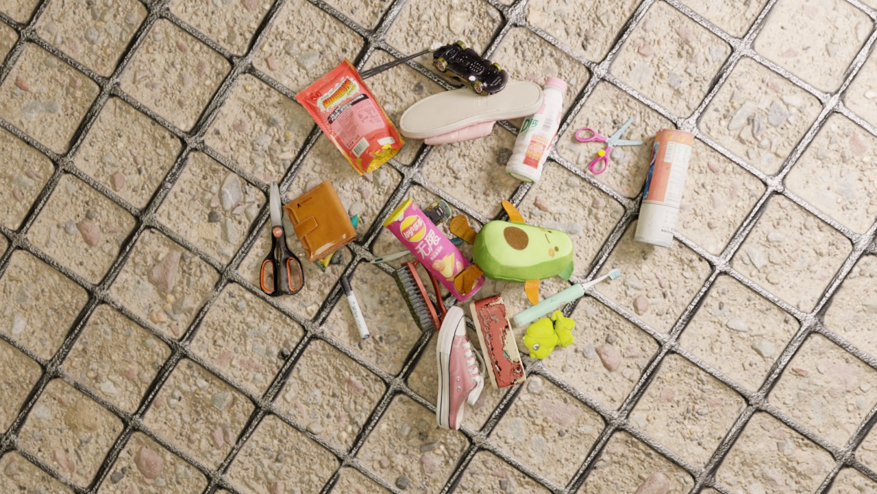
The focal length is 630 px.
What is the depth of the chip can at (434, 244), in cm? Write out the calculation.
Opposite edges: (394, 209), (475, 292)
True size across the line of sight ≈ 21.8 cm
Size in the image = √((475 − 394)² + (292 − 209)²) = 116 px
Distance = focal length × true size / size in the image = 630 × 21.8 / 116 = 118.4 cm
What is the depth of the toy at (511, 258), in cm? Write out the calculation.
Opposite edges: (454, 234), (568, 235)
True size across the line of sight ≈ 21.2 cm
Size in the image = √((568 − 454)² + (235 − 234)²) = 114 px
Distance = focal length × true size / size in the image = 630 × 21.2 / 114 = 117.2 cm
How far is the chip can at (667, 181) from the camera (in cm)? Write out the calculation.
Opposite edges: (677, 129), (652, 245)
True size across the line of sight ≈ 22.1 cm
Size in the image = √((677 − 652)² + (245 − 129)²) = 119 px
Distance = focal length × true size / size in the image = 630 × 22.1 / 119 = 117.0 cm
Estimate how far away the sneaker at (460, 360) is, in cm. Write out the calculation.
Opposite edges: (458, 306), (458, 429)
True size across the line of sight ≈ 23.1 cm
Size in the image = 429 − 306 = 123 px
Distance = focal length × true size / size in the image = 630 × 23.1 / 123 = 118.3 cm
